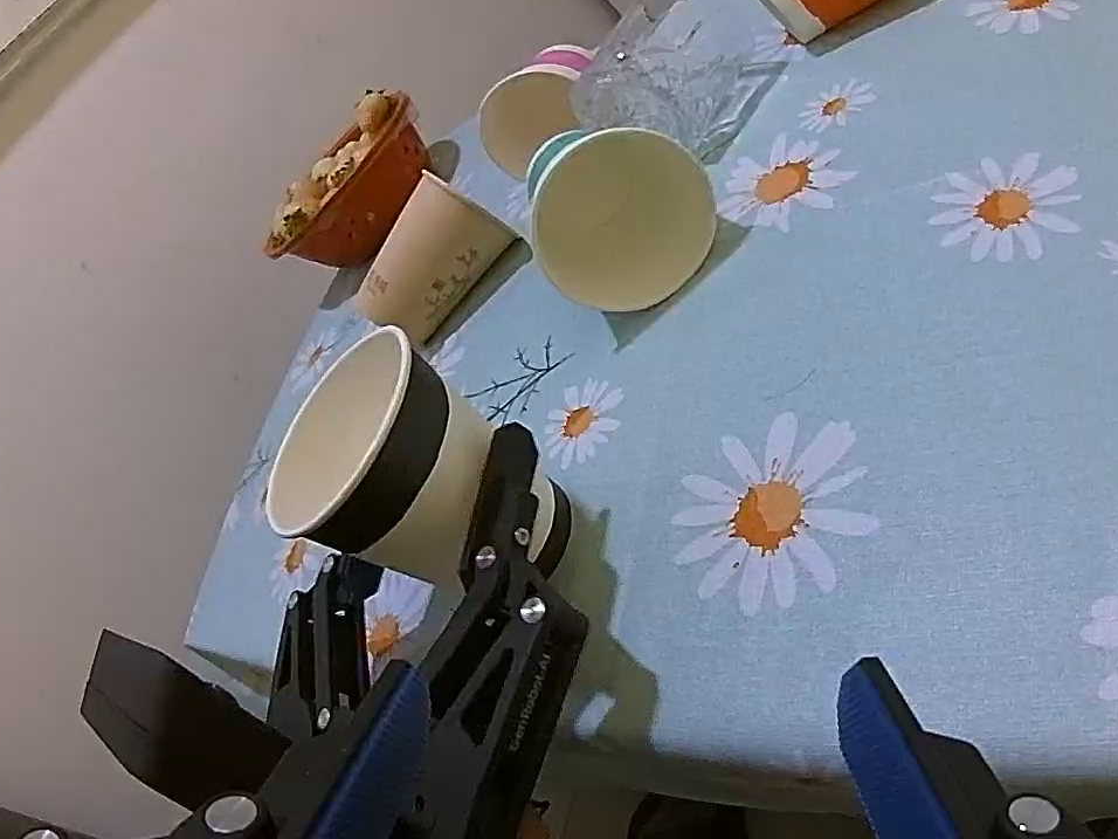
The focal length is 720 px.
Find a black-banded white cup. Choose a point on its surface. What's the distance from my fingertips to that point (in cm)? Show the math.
Where the fingertips would meet: pixel (633, 691), depth ≈ 12.9 cm
Black-banded white cup: pixel (379, 462), depth ≈ 19.4 cm
Ahead = object depth - fingertip depth = 19.4 - 12.9 = 6.5 cm
Right of the fingertips ≈ -7.1 cm
Down from the fingertips ≈ -4.5 cm
Total distance = √(ahead² + right² + down²) = √(6.5² + (-7.1)² + (-4.5)²) = 10.6 cm
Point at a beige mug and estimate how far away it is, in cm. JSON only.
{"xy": [444, 241], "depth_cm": 36.6}
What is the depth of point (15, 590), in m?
0.55
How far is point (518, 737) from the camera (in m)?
0.18
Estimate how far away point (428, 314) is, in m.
0.39
